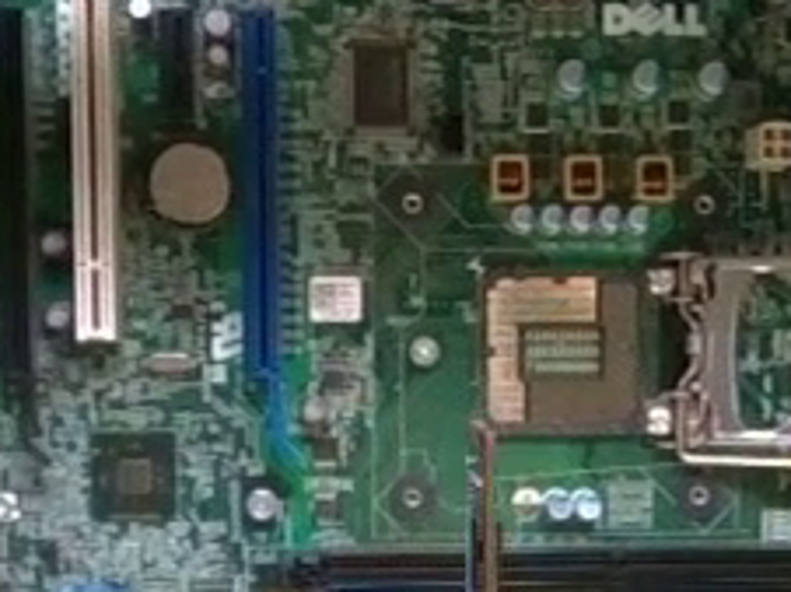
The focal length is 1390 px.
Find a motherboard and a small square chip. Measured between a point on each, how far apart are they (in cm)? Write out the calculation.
Motherboard: at (330, 176), depth ≈ 35.2 cm
Small square chip: at (138, 464), depth ≈ 35.6 cm
Gap across the image ≈ 8.8 cm
Depth gap = 35.6 − 35.2 = 0.4 cm
Distance = √(gap across the image² + depth gap²) = √(8.8² + 0.4²) = 8.8 cm
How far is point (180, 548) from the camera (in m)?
0.360
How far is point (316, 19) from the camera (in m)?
0.348
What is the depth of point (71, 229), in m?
0.344
